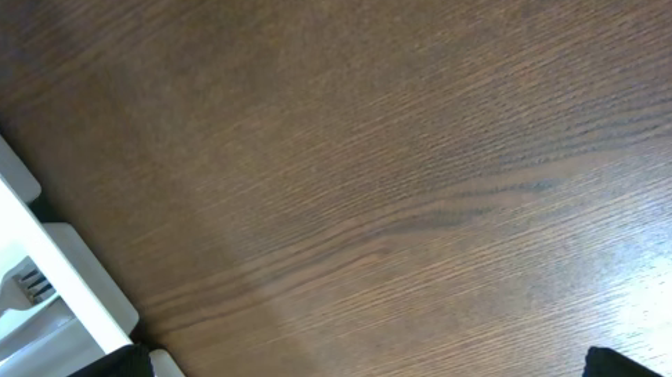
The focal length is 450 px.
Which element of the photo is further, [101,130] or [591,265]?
[101,130]

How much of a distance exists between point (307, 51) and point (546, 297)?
194 millimetres

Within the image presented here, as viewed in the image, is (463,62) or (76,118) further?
(76,118)

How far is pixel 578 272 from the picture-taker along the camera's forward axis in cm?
24.4

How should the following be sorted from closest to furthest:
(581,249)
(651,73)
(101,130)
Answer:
1. (651,73)
2. (581,249)
3. (101,130)

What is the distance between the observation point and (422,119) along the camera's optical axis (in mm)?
244

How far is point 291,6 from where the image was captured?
24.6cm

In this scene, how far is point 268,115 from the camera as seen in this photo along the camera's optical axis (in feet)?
0.855

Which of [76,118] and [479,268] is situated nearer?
[479,268]

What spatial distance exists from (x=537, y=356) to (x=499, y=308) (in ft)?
0.127

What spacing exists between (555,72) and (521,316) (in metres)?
0.139

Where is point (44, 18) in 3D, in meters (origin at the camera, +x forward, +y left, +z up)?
(0.276, 0.170, 0.100)

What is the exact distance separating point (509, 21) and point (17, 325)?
1.226ft

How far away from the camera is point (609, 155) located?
22.9 centimetres

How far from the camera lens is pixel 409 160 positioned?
9.84 inches

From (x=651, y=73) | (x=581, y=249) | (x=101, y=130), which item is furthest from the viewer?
(x=101, y=130)

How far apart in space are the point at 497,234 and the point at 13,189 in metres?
0.264

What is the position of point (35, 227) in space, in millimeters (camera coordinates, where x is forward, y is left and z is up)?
(248, 160, -21)

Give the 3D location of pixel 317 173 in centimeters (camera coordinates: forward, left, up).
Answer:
(26.2, 1.0, 0.9)

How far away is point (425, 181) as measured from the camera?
0.251 m

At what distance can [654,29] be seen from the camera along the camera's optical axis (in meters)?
0.213

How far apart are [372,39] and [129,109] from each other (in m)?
0.151

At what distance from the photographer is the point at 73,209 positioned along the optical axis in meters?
0.298
